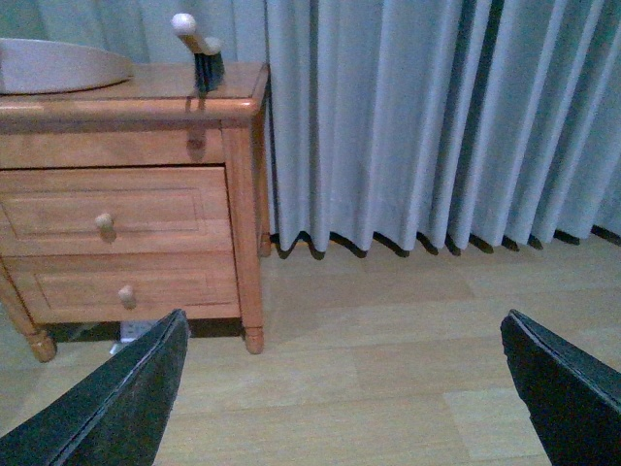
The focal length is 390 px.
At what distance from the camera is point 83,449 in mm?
63

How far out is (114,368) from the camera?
0.08m

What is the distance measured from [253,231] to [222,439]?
1.166 feet

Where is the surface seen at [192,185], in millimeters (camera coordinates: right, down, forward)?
(-181, -80, 593)

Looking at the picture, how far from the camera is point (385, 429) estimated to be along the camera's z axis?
0.68 meters

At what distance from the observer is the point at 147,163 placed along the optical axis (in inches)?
22.79

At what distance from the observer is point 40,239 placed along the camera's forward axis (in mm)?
619

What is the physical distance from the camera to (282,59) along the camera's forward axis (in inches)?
31.96

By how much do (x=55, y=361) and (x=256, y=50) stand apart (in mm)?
766

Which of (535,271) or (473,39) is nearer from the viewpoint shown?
(473,39)

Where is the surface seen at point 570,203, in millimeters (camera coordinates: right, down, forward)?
(730, -97, 1078)

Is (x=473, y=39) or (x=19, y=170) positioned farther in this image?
(x=473, y=39)

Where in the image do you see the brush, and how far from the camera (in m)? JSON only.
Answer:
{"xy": [198, 49], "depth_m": 0.580}

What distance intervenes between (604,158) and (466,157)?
35.2 centimetres

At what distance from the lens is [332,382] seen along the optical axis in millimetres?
761

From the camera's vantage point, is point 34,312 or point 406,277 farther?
point 406,277

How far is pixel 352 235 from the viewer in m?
1.05

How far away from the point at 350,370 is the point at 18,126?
2.287ft
